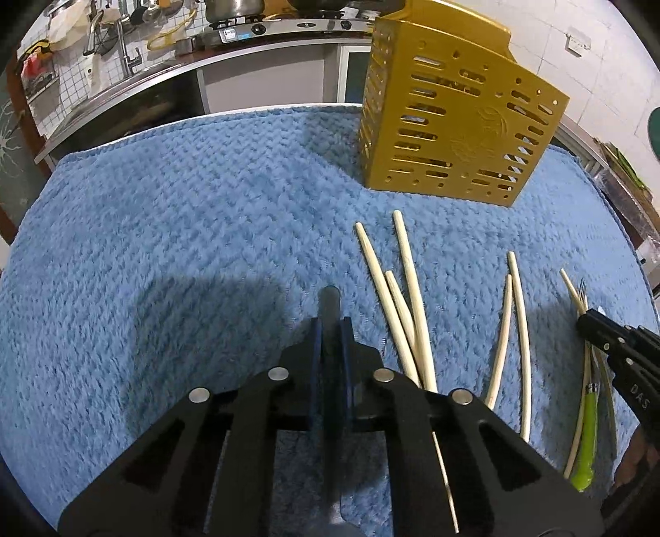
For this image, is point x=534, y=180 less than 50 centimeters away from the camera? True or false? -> true
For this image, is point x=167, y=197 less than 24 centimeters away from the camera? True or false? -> true
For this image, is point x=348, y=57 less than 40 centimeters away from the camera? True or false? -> false
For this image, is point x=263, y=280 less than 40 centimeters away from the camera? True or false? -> true
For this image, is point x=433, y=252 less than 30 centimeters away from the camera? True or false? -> true
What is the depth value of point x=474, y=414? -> Maybe 5.7 centimeters.
